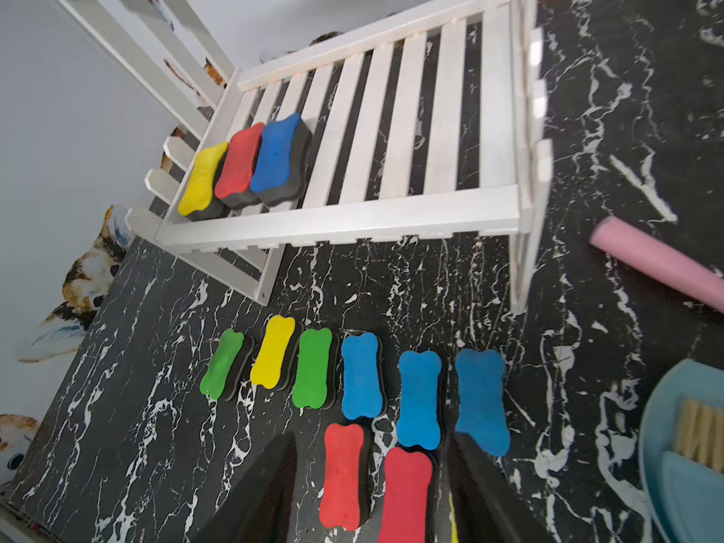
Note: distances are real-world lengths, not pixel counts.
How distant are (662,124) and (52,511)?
79.9 cm

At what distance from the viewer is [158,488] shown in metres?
0.343

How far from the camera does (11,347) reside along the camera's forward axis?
0.508 m

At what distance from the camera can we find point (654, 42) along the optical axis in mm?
317

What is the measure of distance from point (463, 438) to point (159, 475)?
40.6 centimetres

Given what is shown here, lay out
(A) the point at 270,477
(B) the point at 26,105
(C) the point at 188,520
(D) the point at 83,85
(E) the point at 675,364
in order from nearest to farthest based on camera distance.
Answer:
1. (A) the point at 270,477
2. (E) the point at 675,364
3. (C) the point at 188,520
4. (B) the point at 26,105
5. (D) the point at 83,85

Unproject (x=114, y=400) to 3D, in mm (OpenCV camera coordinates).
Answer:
(-341, 167, 429)

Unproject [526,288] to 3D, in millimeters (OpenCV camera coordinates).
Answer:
(123, 12, 222)

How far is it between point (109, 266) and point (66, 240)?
0.078 m

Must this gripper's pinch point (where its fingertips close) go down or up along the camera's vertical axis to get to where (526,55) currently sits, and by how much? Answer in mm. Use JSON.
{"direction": "up", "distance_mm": 167}

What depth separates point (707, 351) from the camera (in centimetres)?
20.4

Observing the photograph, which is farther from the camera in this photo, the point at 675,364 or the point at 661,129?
the point at 661,129

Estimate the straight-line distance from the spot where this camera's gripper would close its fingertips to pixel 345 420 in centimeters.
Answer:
21.1

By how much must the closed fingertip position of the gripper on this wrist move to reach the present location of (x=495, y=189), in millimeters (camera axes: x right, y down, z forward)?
(63, -92, 66)

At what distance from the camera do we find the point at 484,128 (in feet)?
0.633

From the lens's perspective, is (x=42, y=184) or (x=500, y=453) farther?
(x=42, y=184)

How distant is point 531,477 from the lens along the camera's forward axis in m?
0.070

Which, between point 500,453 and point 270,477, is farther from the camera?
point 500,453

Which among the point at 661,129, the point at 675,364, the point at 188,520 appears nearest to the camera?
the point at 675,364

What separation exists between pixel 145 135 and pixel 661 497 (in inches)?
37.27

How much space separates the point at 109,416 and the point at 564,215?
598 millimetres

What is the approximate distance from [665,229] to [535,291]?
11.1 centimetres

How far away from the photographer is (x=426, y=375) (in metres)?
0.256

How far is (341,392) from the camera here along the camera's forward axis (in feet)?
0.983

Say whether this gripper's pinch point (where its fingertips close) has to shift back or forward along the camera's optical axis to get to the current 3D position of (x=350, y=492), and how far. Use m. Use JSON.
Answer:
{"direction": "forward", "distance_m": 0.149}

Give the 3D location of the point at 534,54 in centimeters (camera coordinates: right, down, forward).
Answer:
(8.9, -10.4, 15.4)

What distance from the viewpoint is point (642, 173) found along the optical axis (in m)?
0.268
